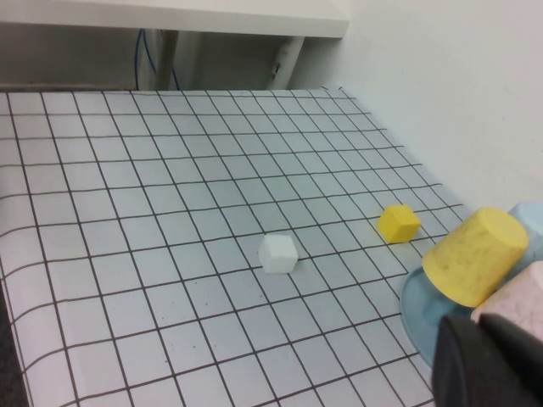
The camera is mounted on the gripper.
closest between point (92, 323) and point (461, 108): Point (92, 323)
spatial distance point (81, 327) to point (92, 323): 0.9 centimetres
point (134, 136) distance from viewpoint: 62.8 centimetres
